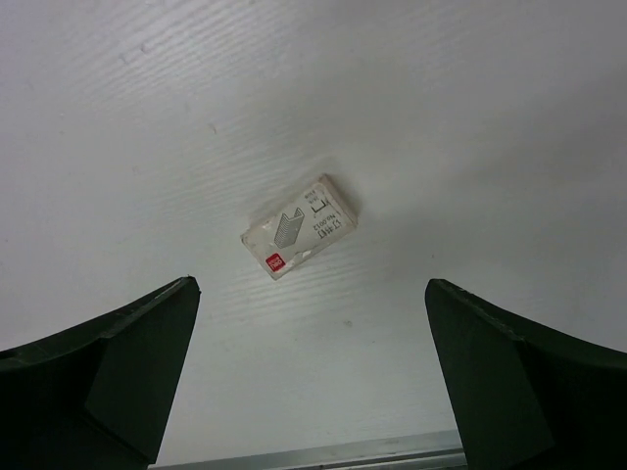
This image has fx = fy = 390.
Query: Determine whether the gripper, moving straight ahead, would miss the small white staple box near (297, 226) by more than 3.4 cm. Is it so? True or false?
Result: False
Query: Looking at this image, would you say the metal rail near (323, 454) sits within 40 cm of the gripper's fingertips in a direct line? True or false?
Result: True
